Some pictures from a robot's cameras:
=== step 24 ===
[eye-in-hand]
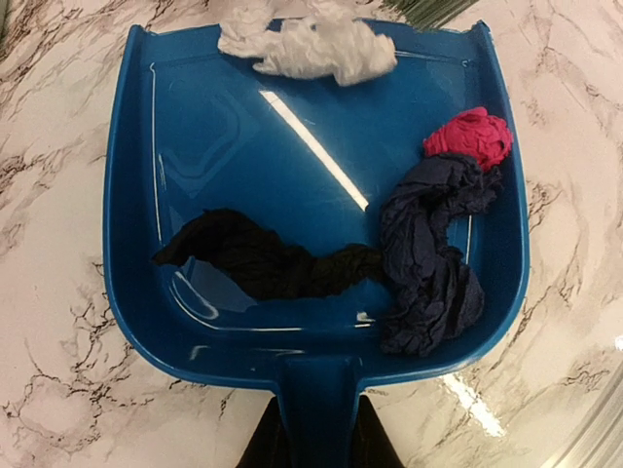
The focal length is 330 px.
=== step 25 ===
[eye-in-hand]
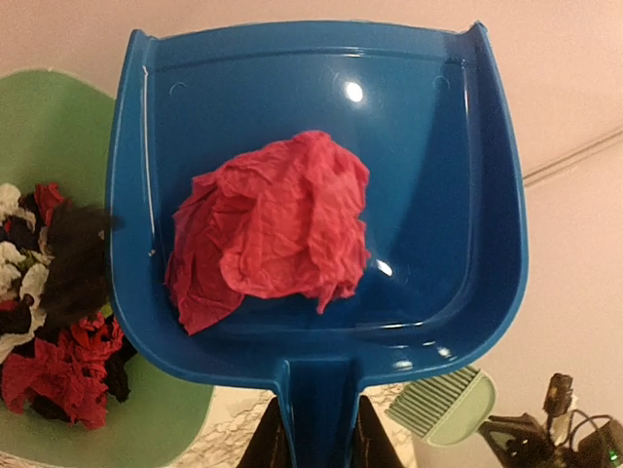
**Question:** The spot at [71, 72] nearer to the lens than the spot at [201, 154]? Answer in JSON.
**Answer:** {"answer": false}

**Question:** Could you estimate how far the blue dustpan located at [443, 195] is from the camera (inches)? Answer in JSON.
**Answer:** {"answer_in": 3.8}

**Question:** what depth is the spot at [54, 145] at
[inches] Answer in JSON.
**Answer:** {"answer_in": 7.5}

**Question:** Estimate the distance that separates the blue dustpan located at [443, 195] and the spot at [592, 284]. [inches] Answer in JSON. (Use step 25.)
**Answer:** {"answer_in": 30.7}

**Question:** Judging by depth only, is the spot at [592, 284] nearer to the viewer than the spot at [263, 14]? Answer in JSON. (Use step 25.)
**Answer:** {"answer": false}

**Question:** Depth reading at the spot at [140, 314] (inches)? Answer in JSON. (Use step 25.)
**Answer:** {"answer_in": 3.2}

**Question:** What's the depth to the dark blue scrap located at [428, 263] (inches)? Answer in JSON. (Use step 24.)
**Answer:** {"answer_in": 3.1}

